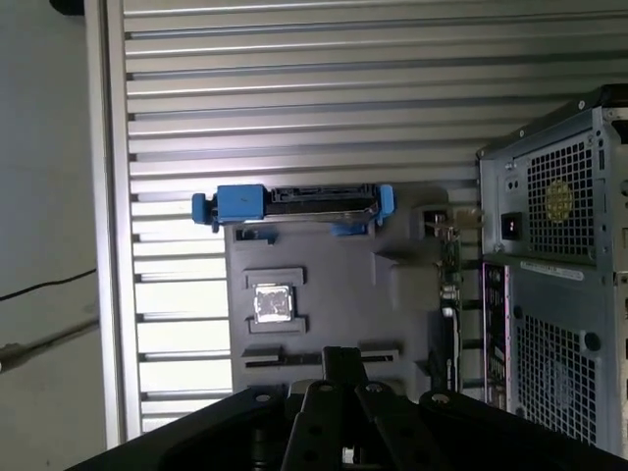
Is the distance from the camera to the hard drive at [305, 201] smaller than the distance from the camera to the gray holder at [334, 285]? Yes
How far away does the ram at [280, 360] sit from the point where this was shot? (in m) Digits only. 0.357
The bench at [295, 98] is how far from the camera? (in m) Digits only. 0.378
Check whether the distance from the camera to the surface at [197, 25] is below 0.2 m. No
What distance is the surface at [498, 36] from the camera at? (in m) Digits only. 0.375
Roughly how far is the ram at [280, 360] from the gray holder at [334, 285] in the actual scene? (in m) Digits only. 0.086
